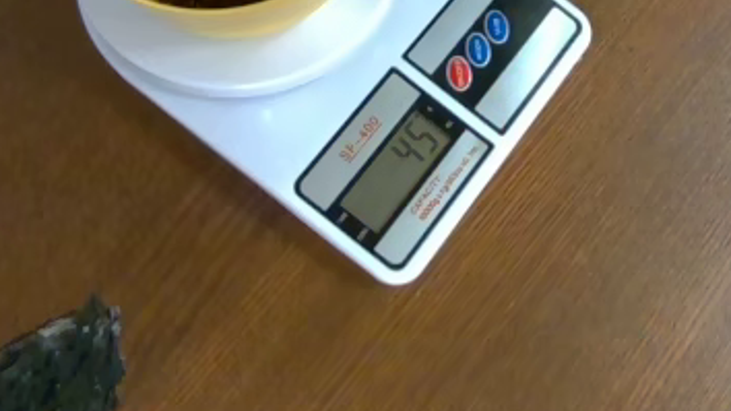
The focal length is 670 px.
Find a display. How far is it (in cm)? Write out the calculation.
Position in the image: (387, 184)
Edge pixels: (359, 218), (433, 123)
Apparent size = sqrt((433 - 359)^2 + (218 - 123)^2) = 120 px
Actual size ≈ 5.1 cm
Distance from the camera = focal length * actual size / apparent size = 670 * 5.1 / 120 = 28.5 cm
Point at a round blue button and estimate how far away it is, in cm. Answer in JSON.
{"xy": [496, 23], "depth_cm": 30.6}
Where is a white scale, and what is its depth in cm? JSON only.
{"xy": [368, 108], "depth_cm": 28.6}
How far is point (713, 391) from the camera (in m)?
0.278
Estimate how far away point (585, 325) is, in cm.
28.4
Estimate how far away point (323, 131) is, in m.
0.281
